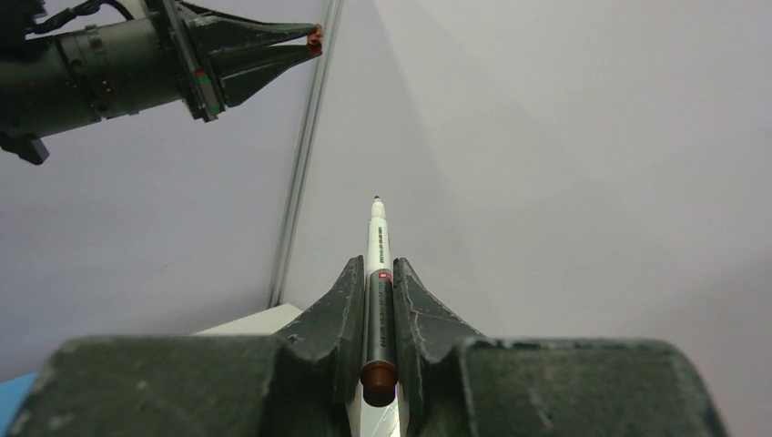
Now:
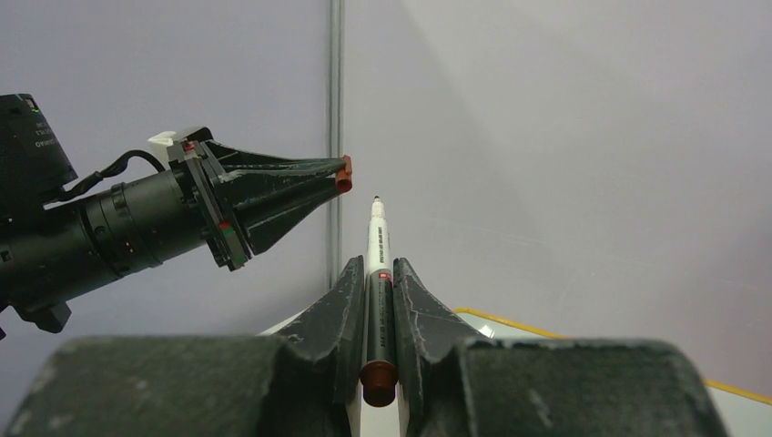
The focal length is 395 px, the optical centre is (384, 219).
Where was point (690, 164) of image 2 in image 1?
[614, 241]
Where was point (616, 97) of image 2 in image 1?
[562, 171]
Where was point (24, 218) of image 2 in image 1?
moved
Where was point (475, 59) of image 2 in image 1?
[446, 111]
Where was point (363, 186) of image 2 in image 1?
[322, 207]
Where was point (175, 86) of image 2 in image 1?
hidden
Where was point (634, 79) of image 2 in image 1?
[579, 158]
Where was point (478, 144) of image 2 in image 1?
[436, 188]
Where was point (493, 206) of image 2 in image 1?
[441, 248]
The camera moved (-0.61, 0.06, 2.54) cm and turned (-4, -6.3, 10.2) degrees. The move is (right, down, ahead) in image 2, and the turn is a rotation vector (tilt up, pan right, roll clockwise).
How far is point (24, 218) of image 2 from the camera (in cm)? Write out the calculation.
Same point in image 1: it moved, so can't triangulate
Estimated depth ≈ 22.4 cm
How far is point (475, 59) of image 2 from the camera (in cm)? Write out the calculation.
Same point in image 1: (446, 111)
Lens distortion: small
Corrected for the turn = (446, 111) rotated by (4, 6.3, -10.2) degrees = (469, 64)
Parallax in x = 469 − 475 = -6 px, too small to triangulate
Estimated depth ≈ 75.1 cm
